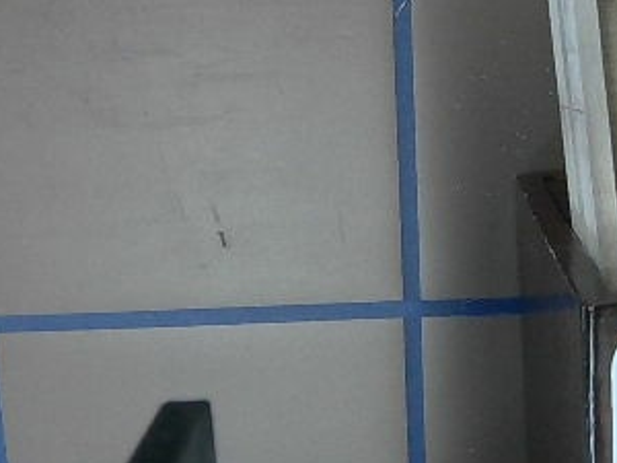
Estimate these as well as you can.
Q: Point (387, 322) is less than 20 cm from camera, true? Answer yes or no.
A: no
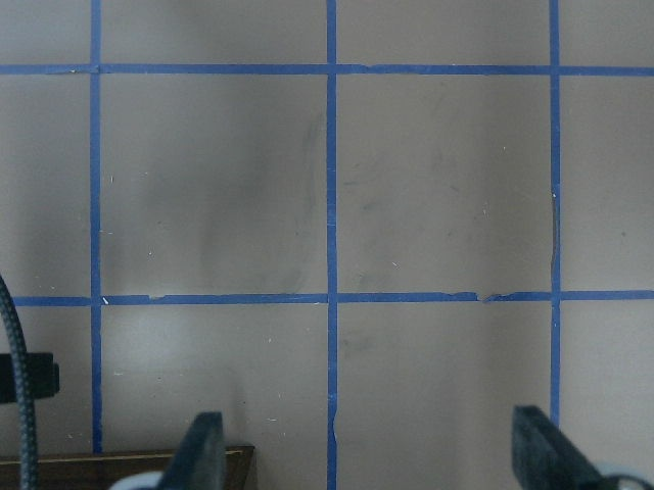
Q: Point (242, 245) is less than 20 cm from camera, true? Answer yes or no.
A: no
